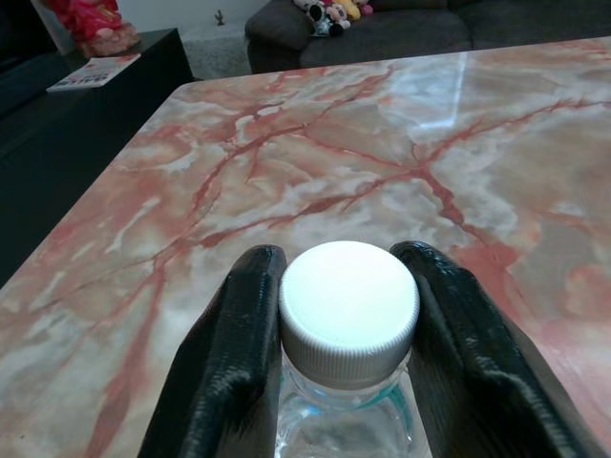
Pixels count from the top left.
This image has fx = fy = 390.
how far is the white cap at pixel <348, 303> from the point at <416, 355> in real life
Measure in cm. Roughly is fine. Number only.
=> 2
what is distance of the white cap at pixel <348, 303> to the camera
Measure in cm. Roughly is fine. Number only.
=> 8
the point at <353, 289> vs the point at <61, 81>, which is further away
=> point at <61, 81>
